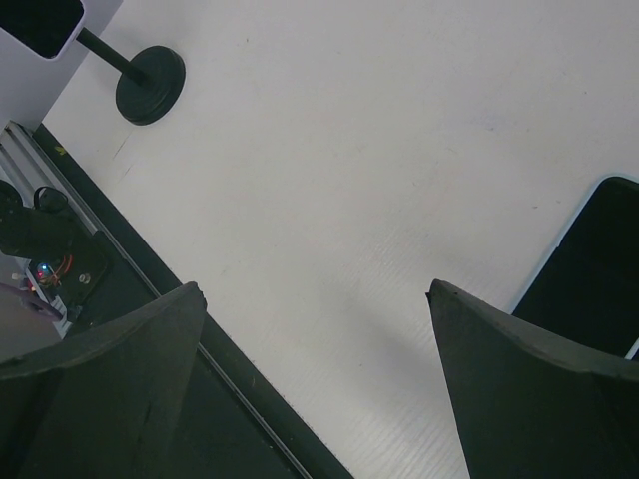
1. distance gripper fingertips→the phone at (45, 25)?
43.3 centimetres
